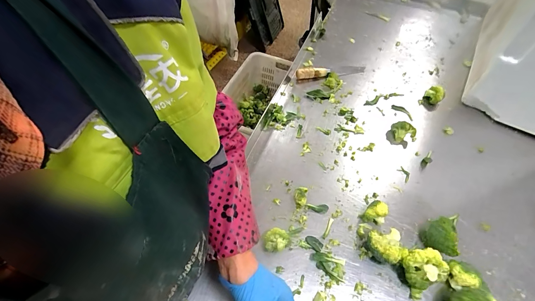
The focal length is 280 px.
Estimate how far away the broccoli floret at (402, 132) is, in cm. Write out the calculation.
Edges: (390, 131), (416, 131)
Actual size across the line of sight: about 6.2 cm
Apparent size = 416 - 390 = 26 px
Distance = focal length * actual size / apparent size = 280 * 6.2 / 26 = 66.8 cm
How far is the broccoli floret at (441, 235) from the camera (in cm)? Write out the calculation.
Edges: (452, 215), (452, 256)
Actual size across the line of sight: about 7.5 cm
Apparent size = 256 - 215 = 41 px
Distance = focal length * actual size / apparent size = 280 * 7.5 / 41 = 51.2 cm
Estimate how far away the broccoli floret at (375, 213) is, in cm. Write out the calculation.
Edges: (360, 214), (387, 214)
Actual size across the line of sight: about 5.2 cm
Apparent size = 387 - 360 = 27 px
Distance = focal length * actual size / apparent size = 280 * 5.2 / 27 = 53.9 cm
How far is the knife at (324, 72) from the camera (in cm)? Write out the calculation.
Edges: (295, 74), (364, 67)
Actual size across the line of sight: about 19.4 cm
Apparent size = sqrt((364 - 295)^2 + (74 - 67)^2) = 69 px
Distance = focal length * actual size / apparent size = 280 * 19.4 / 69 = 78.7 cm
